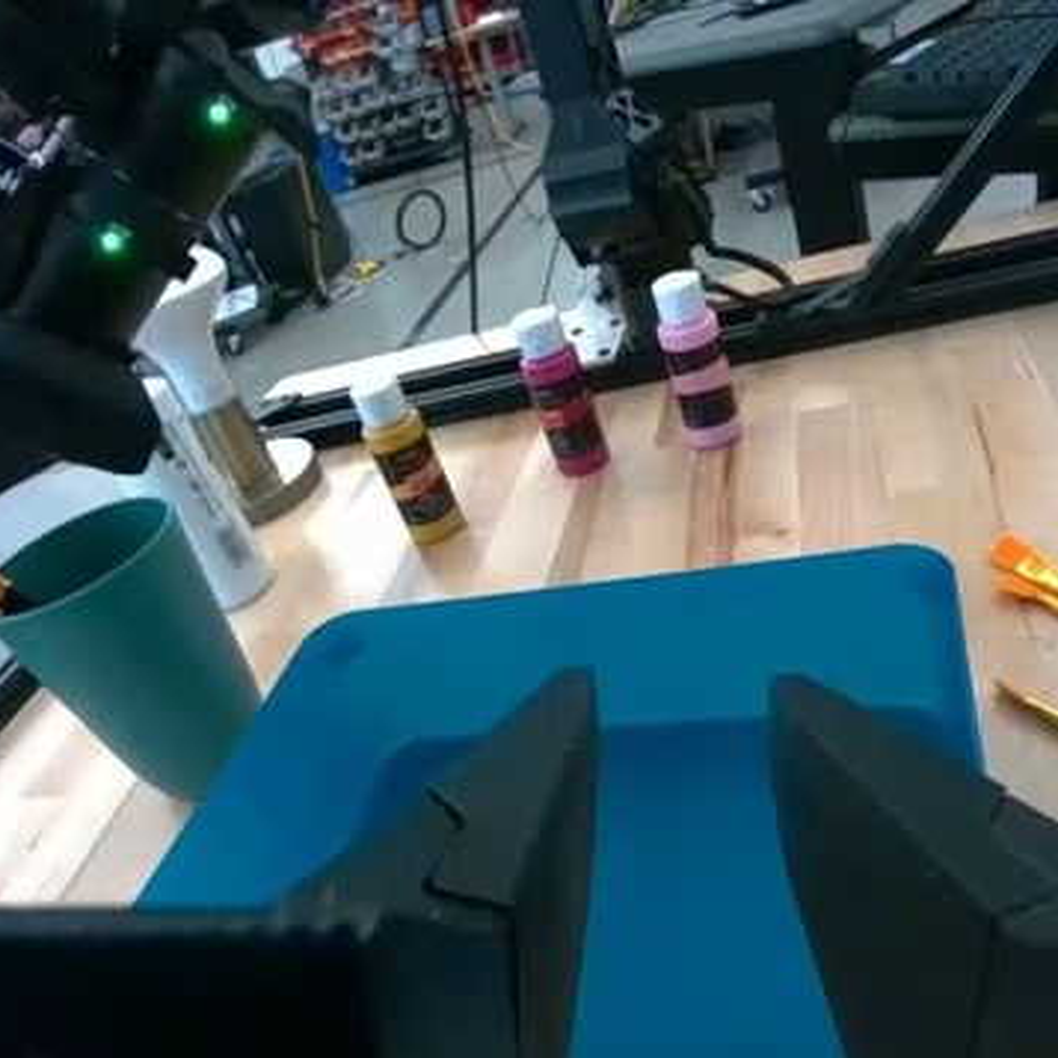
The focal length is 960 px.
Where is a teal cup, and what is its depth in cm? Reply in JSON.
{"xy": [137, 677], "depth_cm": 38.5}
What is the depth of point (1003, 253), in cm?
62.5
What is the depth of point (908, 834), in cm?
6.9
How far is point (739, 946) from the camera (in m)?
0.298
